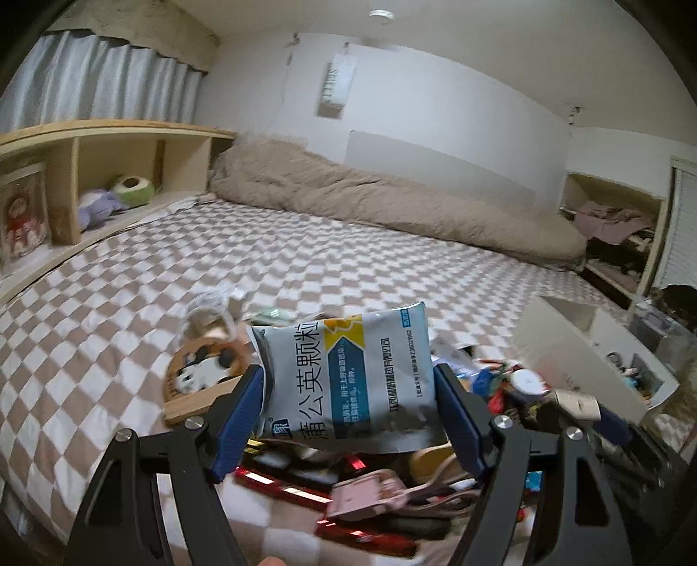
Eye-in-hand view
The image puts the point at 164,355 at a depth of 25.6 cm.
From the look of it, the point at 229,166 is 93.9 cm from the camera.
Along the camera's viewing axis, the point at 441,261 is 80.4 cm out.
Measured from the camera, the farther of the point at 333,515 and the point at 241,232 is the point at 241,232.
